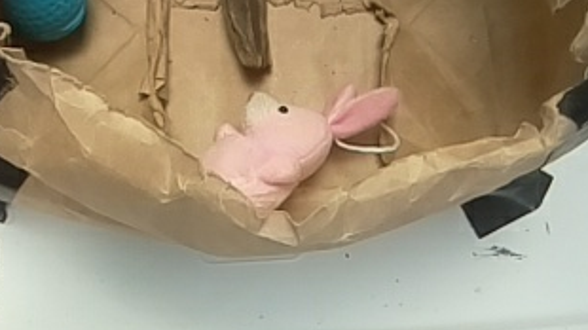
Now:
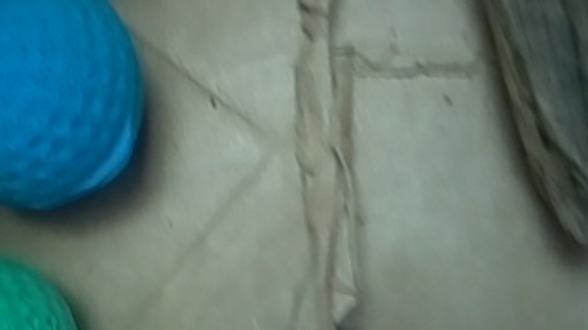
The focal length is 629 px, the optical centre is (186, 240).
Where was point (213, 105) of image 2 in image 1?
[113, 13]
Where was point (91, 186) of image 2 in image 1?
[65, 30]
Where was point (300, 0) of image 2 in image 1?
out of view
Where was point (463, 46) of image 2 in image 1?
out of view
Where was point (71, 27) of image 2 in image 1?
out of view
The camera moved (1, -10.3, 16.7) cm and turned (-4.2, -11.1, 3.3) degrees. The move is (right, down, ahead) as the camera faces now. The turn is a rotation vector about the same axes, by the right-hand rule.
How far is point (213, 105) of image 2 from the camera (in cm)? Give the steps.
In image 1: (113, 13)
Lens distortion: small
With the camera's turn undone = (113, 13) rotated by (4.2, 11.1, -3.3) degrees = (220, -38)
Shift in y = -38 - 105 = -143 px
Pixels from centre = -38 - 240 = -278 px
Depth = (focal length * move down - pixels from centre * move ahead) / shift = (629 * (-10.3) - (-278) * 16.7) / (-143) = (-6478.7 - (-4642.6)) / (-143) = -1836.1 / (-143) = 12.8 cm
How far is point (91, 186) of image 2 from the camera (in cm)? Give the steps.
In image 1: (65, 30)
Lens distortion: small
With the camera's turn undone = (65, 30) rotated by (4.2, 11.1, -3.3) degrees = (173, -14)
Shift in y = -14 - 186 = -200 px
Pixels from centre = -14 - 240 = -254 px
Depth = (focal length * move down - pixels from centre * move ahead) / shift = (629 * (-10.3) - (-254) * 16.7) / (-200) = (-6478.7 - (-4241.8)) / (-200) = -2236.9 / (-200) = 11.2 cm
